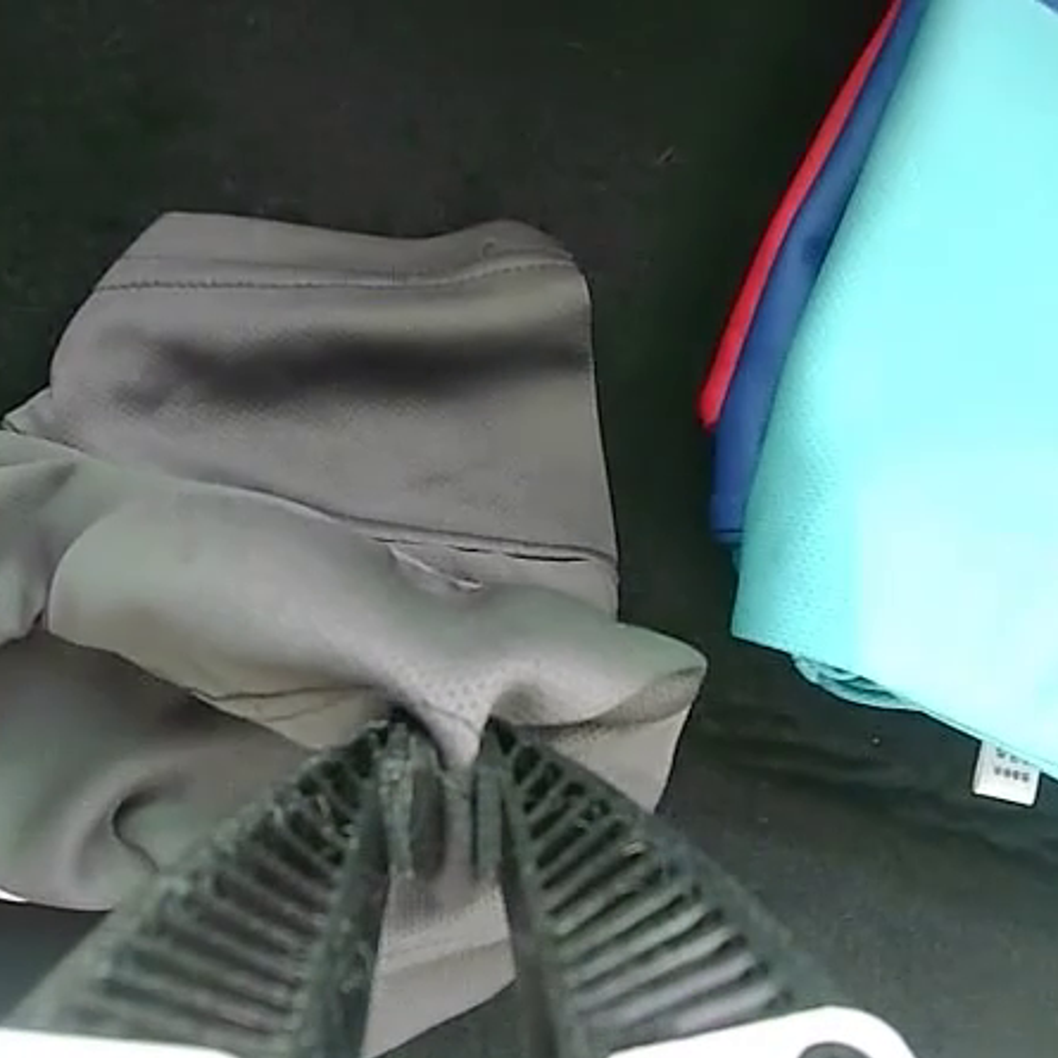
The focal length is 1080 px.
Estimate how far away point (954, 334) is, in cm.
20.8
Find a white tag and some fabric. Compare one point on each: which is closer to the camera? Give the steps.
White tag: pixel (1006, 778), depth ≈ 23.7 cm
Fabric: pixel (1002, 509), depth ≈ 20.4 cm
Comparison: 20.4 < 23.7
Answer: fabric
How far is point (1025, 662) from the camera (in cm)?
20.2
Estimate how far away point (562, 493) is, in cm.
24.6
